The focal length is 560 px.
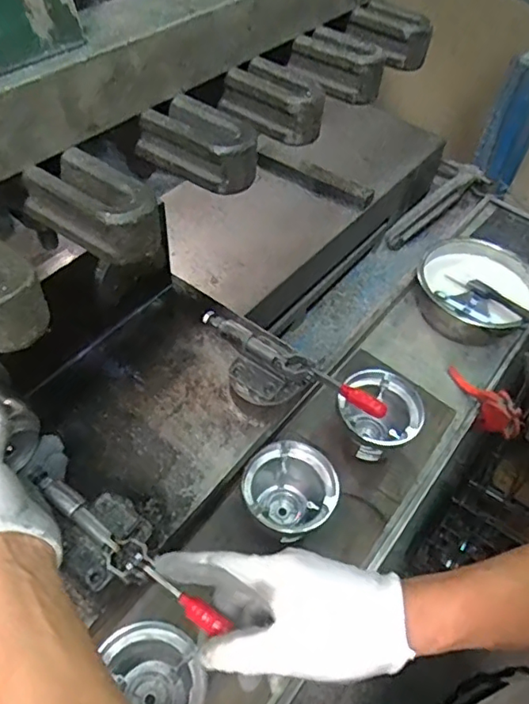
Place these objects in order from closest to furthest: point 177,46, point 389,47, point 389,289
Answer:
1. point 177,46
2. point 389,47
3. point 389,289

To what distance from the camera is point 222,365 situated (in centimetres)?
57.1

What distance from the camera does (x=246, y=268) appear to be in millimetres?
738

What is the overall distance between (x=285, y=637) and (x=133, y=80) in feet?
1.02

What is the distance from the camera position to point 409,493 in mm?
640

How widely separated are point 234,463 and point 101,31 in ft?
1.17

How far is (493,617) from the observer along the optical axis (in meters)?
0.34

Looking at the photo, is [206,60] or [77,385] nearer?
[206,60]

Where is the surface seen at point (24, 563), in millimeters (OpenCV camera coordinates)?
(-147, 129, 341)

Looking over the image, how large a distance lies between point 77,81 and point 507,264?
2.370 ft

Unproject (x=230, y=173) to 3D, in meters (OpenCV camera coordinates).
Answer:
(-0.017, -0.088, 0.276)

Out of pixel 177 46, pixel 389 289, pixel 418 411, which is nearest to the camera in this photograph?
pixel 177 46

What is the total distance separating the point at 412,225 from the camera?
3.224 ft

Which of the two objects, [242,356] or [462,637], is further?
[242,356]

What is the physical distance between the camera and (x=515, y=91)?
864 millimetres

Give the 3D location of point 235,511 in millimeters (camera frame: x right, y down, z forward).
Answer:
(-31, 172, 602)

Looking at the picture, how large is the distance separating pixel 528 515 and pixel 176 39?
97.3 centimetres

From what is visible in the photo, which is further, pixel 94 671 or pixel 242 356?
pixel 242 356

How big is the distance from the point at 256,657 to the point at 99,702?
88 mm

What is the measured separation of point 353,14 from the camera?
0.39 metres

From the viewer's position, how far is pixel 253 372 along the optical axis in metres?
0.51

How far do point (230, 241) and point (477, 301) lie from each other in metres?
0.35

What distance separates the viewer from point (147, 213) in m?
0.23
